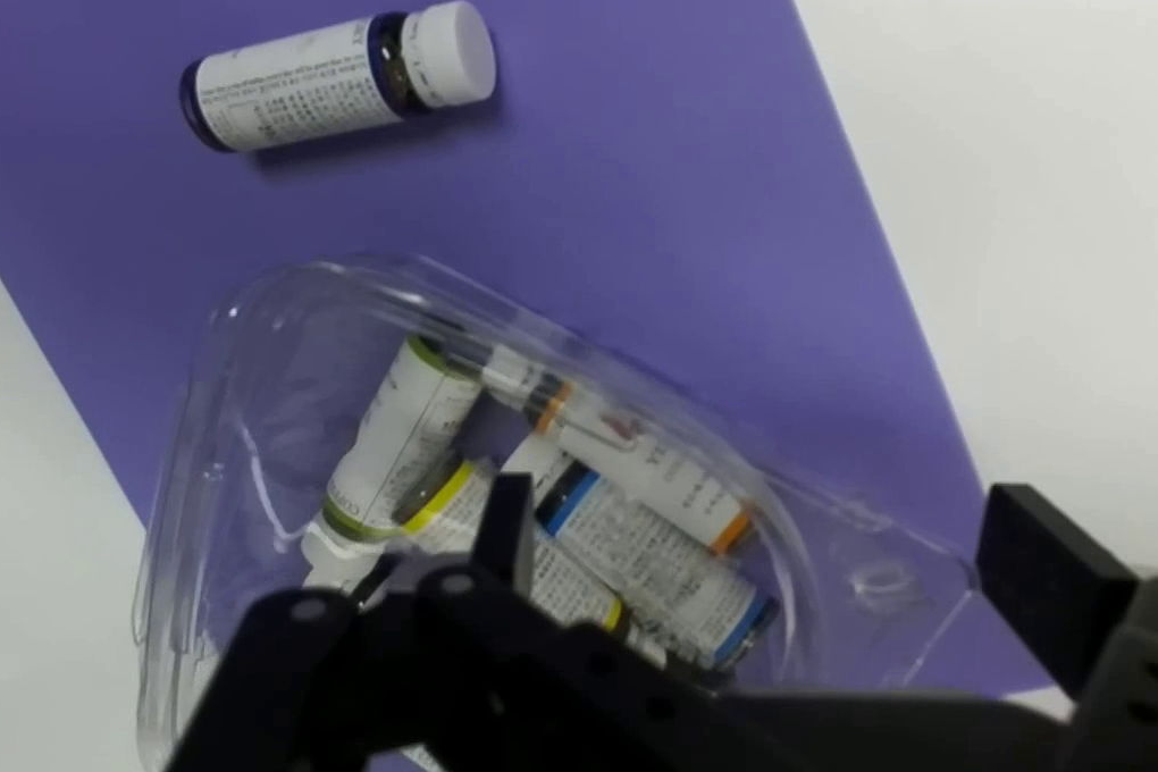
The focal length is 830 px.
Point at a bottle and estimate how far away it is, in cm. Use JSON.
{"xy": [704, 609], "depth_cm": 21.2}
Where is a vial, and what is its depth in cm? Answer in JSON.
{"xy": [355, 75], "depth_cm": 19.5}
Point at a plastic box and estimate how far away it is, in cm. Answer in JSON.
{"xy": [870, 588], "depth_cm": 16.0}
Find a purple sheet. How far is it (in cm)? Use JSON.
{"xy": [643, 194], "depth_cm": 20.9}
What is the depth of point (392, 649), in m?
0.11
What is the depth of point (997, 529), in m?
0.15
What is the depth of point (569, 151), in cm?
21.1
